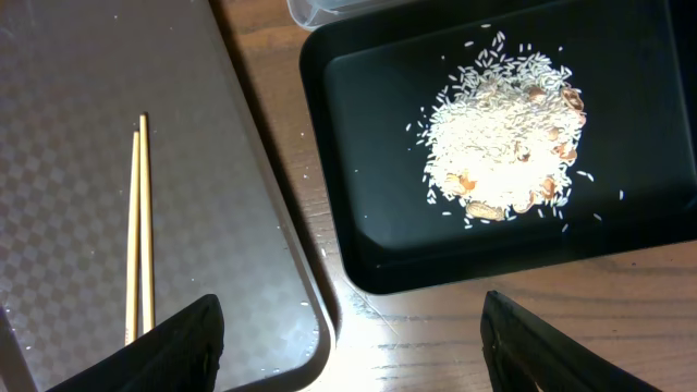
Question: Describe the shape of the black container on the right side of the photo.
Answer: Rectangular with rounded corners

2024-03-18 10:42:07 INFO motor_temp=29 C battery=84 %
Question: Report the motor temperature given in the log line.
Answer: 29 C

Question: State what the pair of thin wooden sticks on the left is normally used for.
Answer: They look like chopsticks, which are normally used for picking up food.

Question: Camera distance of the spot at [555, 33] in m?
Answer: 0.254 m

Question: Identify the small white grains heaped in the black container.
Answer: They look like grains of uncooked rice.

